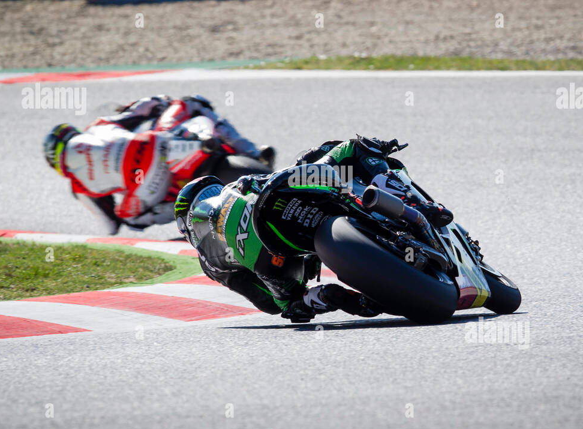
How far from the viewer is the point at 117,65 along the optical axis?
1062 inches

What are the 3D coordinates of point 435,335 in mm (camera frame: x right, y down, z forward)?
(600, 504, 8080)

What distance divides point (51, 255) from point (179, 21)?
18601 mm

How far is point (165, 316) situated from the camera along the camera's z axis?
1021 centimetres

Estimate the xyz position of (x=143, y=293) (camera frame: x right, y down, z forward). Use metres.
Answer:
(-0.87, 0.46, 11.33)

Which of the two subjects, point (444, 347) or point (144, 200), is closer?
point (444, 347)

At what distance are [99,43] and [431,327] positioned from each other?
21797 millimetres

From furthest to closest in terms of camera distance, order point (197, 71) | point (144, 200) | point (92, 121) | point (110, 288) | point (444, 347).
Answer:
point (197, 71) > point (92, 121) > point (144, 200) > point (110, 288) > point (444, 347)

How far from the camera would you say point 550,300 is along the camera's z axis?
983cm

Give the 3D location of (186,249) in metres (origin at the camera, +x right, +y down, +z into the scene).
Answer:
(-0.75, 0.25, 13.81)

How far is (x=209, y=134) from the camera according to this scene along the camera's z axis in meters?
13.5

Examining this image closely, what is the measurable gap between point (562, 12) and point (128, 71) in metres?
7.38

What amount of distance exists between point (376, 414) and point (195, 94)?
16.3 m

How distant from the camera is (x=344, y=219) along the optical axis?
8193 mm

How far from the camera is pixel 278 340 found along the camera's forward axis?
843 centimetres

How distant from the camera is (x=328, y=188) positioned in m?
8.60

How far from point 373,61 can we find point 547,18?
180 inches

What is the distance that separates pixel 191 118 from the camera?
46.6 feet

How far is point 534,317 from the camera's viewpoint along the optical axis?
896 centimetres

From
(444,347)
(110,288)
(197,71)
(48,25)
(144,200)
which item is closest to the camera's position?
(444,347)

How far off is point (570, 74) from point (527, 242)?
954 centimetres

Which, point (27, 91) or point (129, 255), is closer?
point (129, 255)

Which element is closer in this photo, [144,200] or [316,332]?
[316,332]
